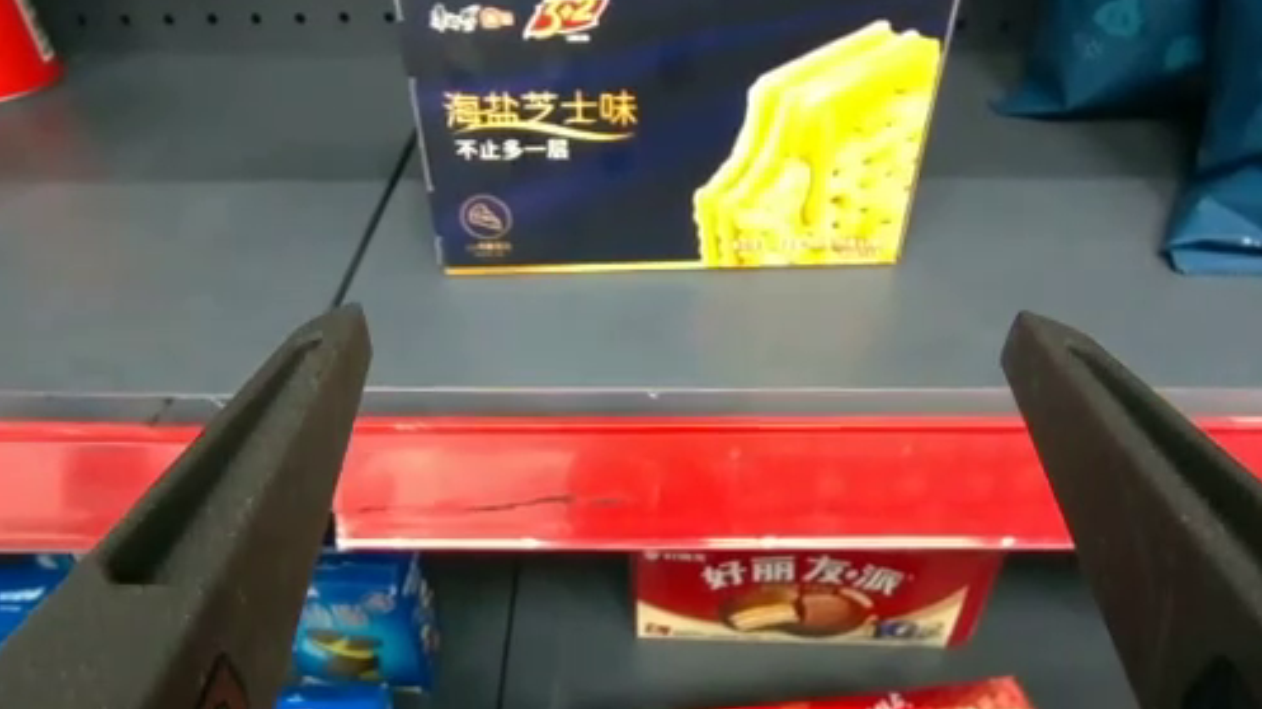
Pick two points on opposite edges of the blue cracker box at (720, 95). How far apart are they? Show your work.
Actual size ≈ 16.6 cm
Edge pixels: (415, 102), (936, 91)
Apparent size = √((936 − 415)² + (102 − 91)²) = 521 px
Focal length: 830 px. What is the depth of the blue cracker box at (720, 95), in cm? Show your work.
Depth = focal length × actual size / apparent size = 830 × 16.6 / 521 = 26.4 cm
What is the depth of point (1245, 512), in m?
0.086
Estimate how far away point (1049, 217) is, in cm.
32.7
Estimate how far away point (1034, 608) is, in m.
0.658
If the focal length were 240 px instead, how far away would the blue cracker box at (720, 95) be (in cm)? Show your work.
Depth = focal length × actual size / apparent size = 240 × 16.6 / 521 = 7.6 cm
